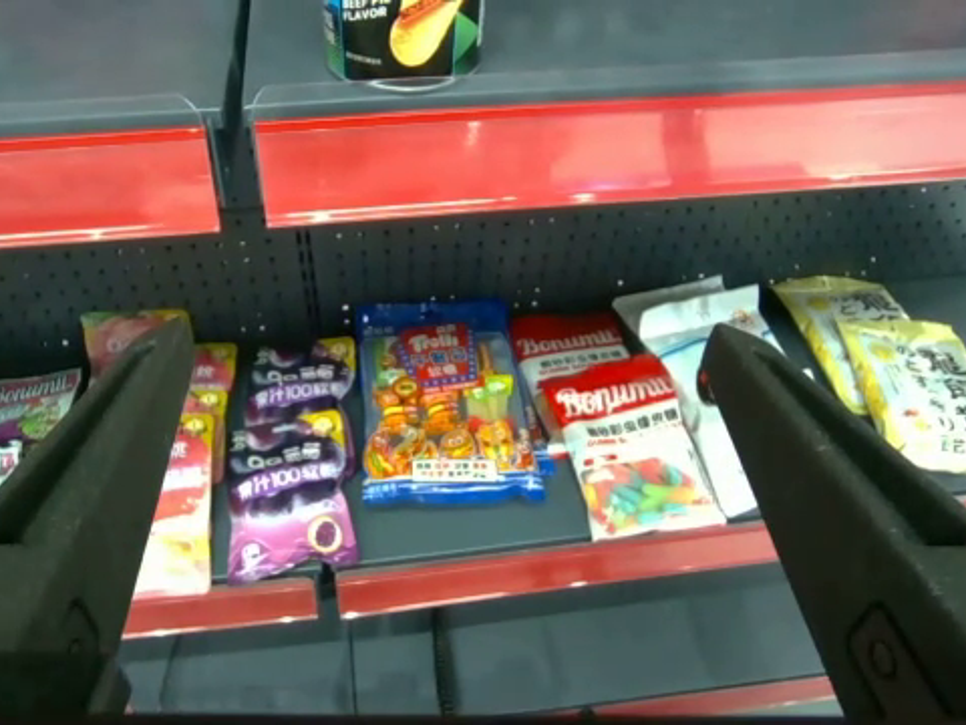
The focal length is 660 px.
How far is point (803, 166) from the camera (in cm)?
27.6
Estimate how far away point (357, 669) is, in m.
0.683
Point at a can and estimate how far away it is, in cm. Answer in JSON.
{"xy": [397, 39], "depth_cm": 24.9}
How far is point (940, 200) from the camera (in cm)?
76.0
